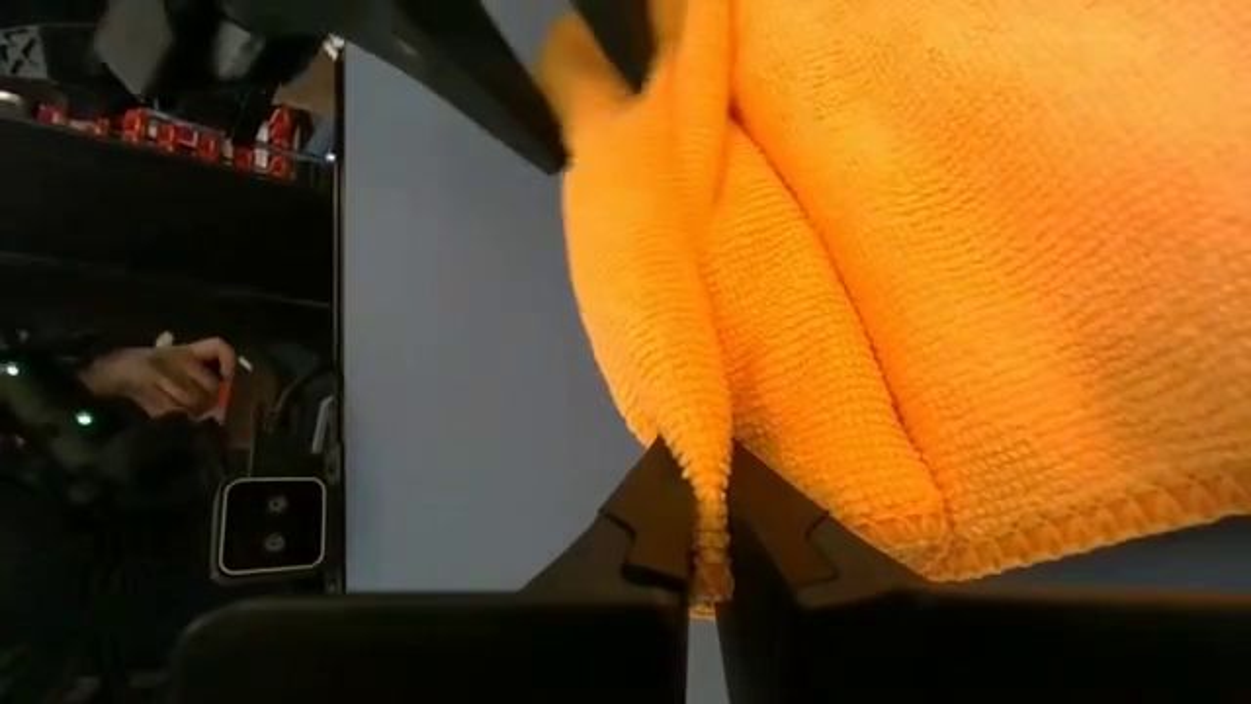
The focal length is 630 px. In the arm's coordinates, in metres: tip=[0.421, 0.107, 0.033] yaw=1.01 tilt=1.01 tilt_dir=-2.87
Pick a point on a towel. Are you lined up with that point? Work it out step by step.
Towel: pixel (909, 194)
Spot straight below the gripper: (787, 470)
Error right in the picture ≈ 0.033 m
Error up in the picture ≈ 0.045 m
Picture right, in the arm's axes = (cos(yaw), sin(yaw)) = (cos(1.01), sin(1.01)) = (0.532, 0.847)
Picture up, in the arm's axes = (-sin(yaw), cos(yaw)) = (-0.847, 0.532)
Move = error right · picture right + error up · picture up = 0.033 · (0.532, 0.847) + 0.045 · (-0.847, 0.532) = (-0.021, 0.052) m
Target = tip + move = (0.421, 0.107) + (-0.021, 0.052) = (0.400, 0.159) m
Length of the move = √((-0.021)² + 0.052²) = 0.056 m
Lined up (within 0.02 m)? 0.056 ≥ 0.02, so no
